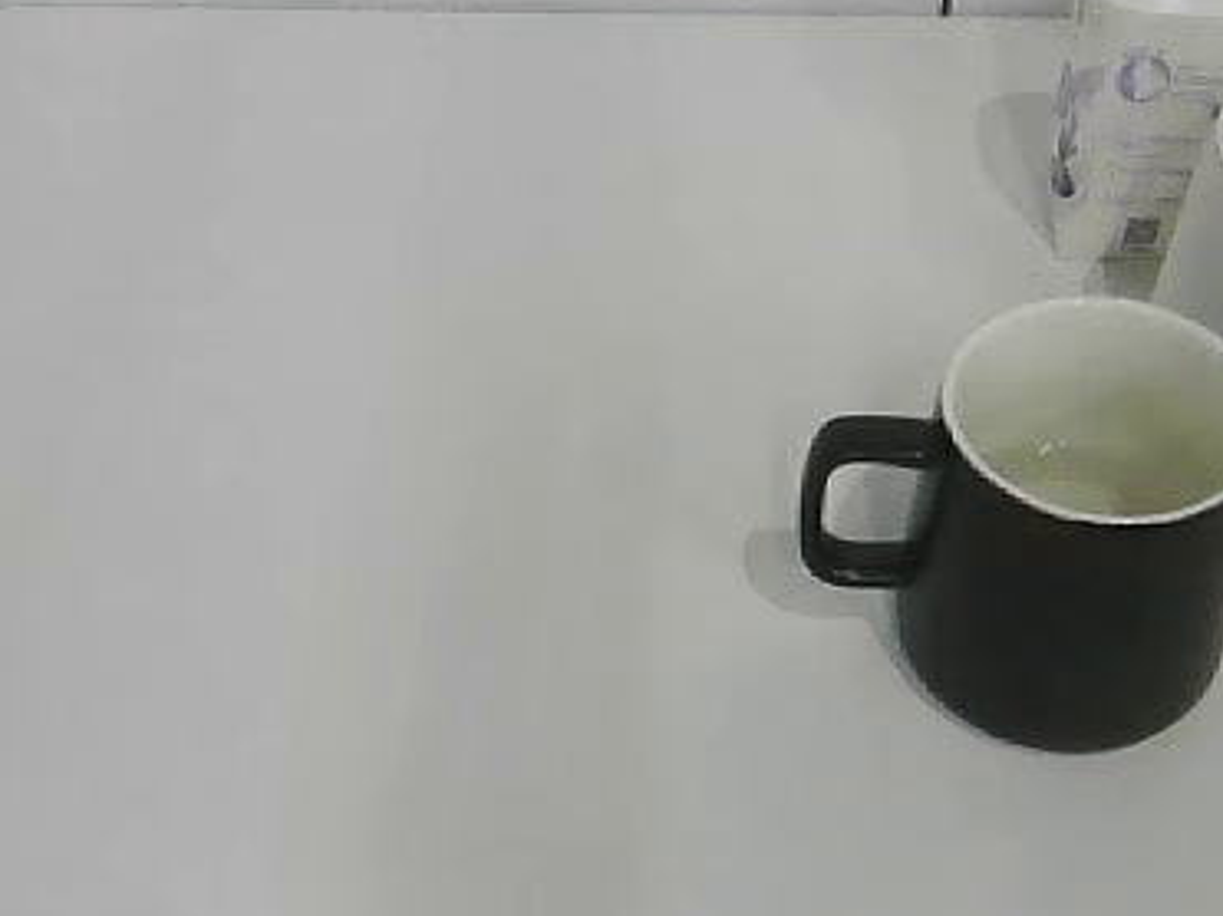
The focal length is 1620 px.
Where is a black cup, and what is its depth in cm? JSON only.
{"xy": [1063, 568], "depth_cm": 37.5}
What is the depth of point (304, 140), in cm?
59.1
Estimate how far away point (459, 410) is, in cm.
50.3
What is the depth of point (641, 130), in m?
0.60
